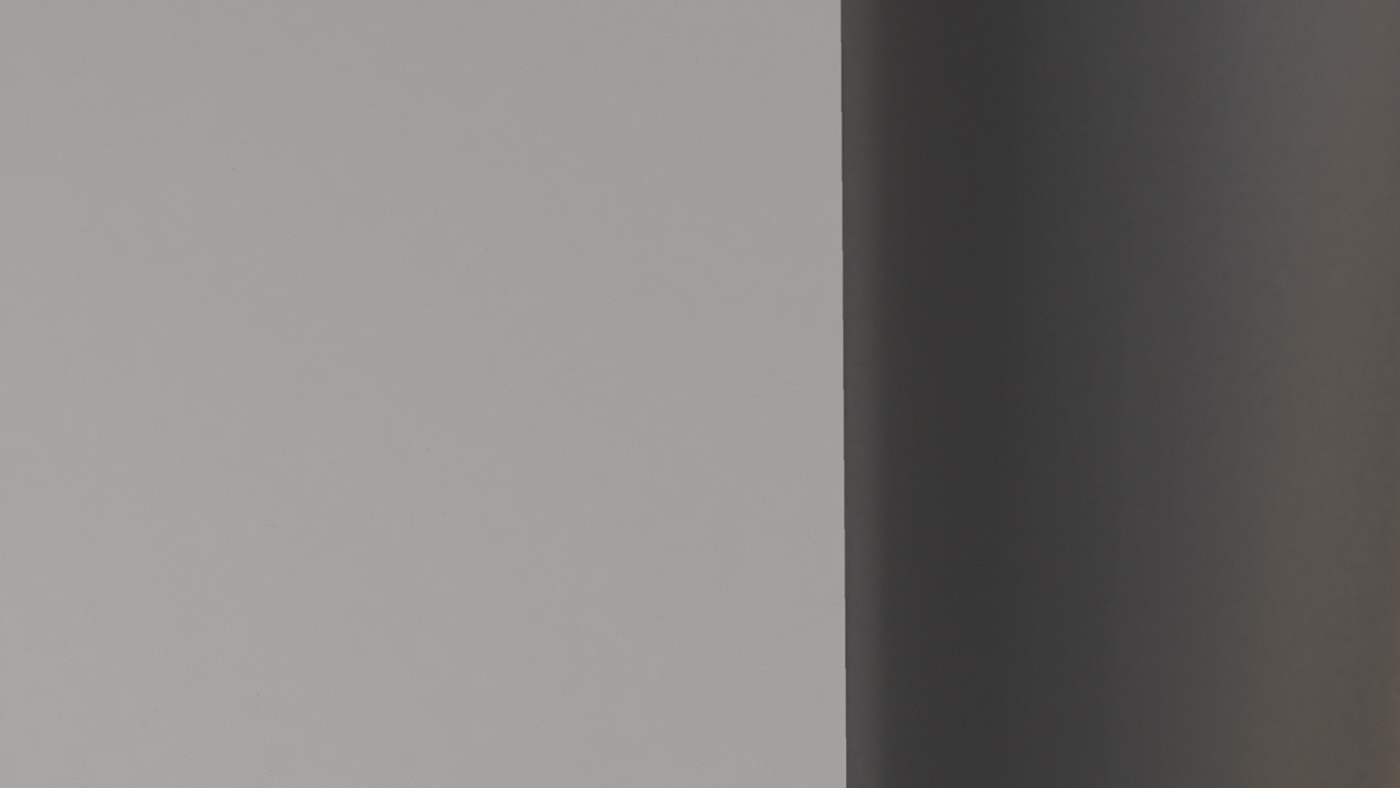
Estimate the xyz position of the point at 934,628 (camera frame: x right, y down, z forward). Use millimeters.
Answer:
(25, 25, 419)

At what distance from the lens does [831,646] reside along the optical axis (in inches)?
91.64

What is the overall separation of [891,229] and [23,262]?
230.3 centimetres

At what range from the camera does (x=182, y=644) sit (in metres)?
2.322

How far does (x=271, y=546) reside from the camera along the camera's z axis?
2.399 metres

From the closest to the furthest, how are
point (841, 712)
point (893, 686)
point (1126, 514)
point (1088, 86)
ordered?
point (1088, 86) → point (1126, 514) → point (893, 686) → point (841, 712)

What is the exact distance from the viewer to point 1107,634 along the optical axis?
407 mm

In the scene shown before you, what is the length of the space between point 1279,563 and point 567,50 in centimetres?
249.7

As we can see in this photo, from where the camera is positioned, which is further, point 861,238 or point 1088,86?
point 861,238

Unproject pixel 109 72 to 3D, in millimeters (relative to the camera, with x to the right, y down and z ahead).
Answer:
(-433, -236, 2849)

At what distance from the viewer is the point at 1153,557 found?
401 mm

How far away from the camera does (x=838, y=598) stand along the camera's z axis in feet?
7.757

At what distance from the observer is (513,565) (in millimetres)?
2387

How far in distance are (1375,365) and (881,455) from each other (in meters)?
0.054

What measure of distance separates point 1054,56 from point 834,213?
2339 millimetres

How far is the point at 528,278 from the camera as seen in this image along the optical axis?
263.9 cm

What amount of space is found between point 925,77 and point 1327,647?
0.080 meters

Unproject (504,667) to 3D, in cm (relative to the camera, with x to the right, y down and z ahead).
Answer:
(-11.6, 16.2, 230.8)

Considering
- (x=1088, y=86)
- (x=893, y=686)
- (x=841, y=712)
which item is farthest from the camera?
(x=841, y=712)

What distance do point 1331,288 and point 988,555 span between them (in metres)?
0.047

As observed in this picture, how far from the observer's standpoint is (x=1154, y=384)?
1.275 feet
